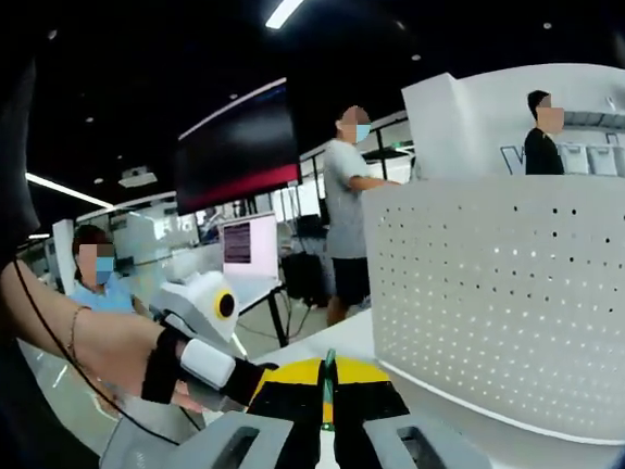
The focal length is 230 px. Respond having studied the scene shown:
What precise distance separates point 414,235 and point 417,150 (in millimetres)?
2681

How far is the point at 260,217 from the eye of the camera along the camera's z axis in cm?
81.7

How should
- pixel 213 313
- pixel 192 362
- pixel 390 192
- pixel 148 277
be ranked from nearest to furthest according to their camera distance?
1. pixel 192 362
2. pixel 213 313
3. pixel 390 192
4. pixel 148 277

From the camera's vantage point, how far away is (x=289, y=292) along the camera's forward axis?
296.8 cm

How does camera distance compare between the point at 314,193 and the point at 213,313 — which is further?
the point at 314,193

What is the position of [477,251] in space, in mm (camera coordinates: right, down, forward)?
(209, 18, 237)

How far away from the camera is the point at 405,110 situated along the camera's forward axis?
3.141 m

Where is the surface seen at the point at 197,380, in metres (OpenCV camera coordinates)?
(-0.076, 0.091, 0.111)

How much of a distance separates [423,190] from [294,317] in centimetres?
246.2

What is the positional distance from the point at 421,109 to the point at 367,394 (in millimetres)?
3073

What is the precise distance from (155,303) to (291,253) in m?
3.075

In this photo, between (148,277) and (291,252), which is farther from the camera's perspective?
(148,277)

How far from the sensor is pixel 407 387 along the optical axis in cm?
34.5

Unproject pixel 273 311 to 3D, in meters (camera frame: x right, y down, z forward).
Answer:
(-0.169, 0.323, 0.931)

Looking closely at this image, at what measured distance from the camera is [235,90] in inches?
92.68

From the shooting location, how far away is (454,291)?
0.896 feet

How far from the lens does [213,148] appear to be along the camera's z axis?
0.723 metres

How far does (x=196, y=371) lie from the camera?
0.105 meters

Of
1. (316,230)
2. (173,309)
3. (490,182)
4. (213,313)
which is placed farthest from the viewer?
(316,230)

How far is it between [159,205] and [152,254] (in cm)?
118.6

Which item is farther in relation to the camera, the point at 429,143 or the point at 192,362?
the point at 429,143

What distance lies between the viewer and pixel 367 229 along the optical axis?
41.2cm

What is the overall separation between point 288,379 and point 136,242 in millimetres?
5997
